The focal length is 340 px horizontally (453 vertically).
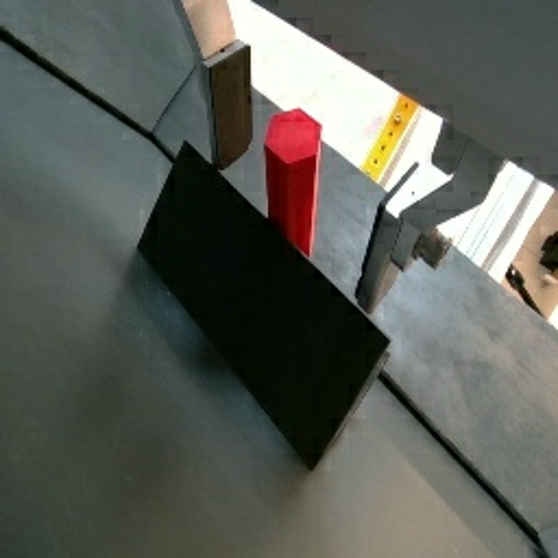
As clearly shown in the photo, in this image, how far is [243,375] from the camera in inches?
5.81

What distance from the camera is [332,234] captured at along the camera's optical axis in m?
0.430

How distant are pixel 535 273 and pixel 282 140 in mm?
5129

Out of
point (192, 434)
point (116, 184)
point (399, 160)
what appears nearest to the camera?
point (192, 434)

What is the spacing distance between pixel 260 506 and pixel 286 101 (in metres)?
0.585

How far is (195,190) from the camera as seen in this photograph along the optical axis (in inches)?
6.45

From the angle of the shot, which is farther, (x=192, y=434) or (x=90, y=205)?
(x=90, y=205)

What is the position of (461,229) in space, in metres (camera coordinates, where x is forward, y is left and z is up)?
(0.507, -0.282, 0.058)

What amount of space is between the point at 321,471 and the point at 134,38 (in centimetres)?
48.8

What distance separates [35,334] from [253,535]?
70mm

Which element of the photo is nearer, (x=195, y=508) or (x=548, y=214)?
(x=195, y=508)

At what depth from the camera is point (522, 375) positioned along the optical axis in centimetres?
35.9

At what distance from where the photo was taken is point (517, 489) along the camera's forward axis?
11.92 inches

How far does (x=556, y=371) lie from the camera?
0.366 meters

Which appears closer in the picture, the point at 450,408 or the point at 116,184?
the point at 116,184

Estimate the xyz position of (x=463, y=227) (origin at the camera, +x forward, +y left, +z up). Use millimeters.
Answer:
(506, -285, 60)

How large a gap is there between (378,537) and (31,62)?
424 mm

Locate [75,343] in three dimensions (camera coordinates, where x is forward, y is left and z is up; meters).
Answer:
(0.097, 0.056, -0.013)

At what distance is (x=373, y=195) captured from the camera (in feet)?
1.557

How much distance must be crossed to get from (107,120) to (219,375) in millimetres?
339

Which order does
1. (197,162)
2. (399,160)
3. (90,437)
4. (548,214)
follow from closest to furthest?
(90,437) < (197,162) < (399,160) < (548,214)

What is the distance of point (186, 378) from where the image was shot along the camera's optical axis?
122 mm

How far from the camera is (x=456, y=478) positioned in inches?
10.58
